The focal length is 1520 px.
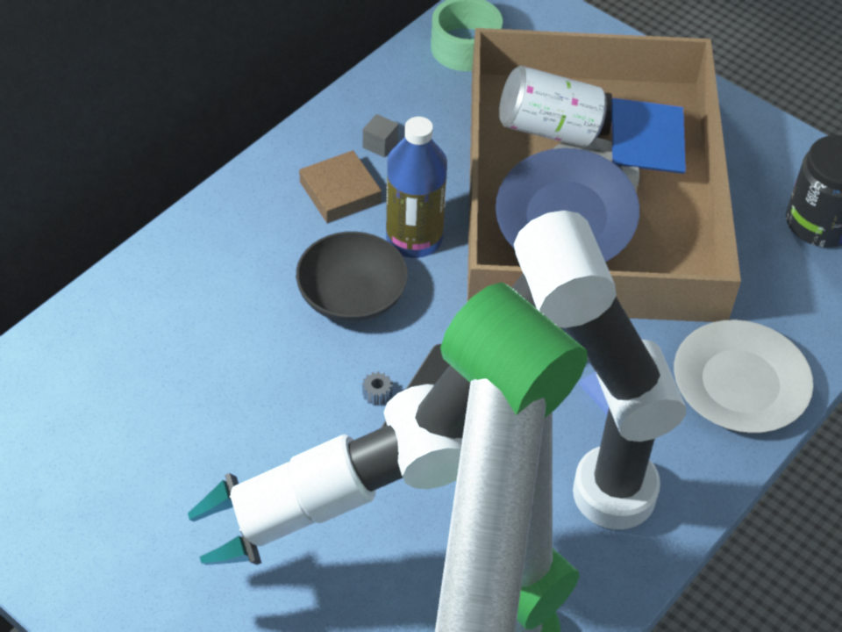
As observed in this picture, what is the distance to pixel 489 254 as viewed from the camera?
1.790 metres

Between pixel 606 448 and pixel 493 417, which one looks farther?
pixel 606 448

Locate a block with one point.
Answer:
(380, 135)

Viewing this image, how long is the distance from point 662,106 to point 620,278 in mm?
283

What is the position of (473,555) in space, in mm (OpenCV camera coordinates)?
(35, 160, 1012)

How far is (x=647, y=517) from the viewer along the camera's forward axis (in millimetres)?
1572

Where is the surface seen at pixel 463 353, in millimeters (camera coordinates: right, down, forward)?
(29, 26, 1039)

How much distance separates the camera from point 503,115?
5.894 feet

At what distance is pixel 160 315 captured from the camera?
1.722 meters

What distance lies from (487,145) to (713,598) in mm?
848

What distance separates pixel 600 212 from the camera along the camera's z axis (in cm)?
176.8

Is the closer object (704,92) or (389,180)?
(389,180)

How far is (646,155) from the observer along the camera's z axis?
182.4cm

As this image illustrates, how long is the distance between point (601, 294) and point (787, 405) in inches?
19.63

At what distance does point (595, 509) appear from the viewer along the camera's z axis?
60.93 inches

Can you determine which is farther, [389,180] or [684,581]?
[389,180]

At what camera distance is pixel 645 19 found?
10.294ft

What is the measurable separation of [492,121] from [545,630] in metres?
0.724
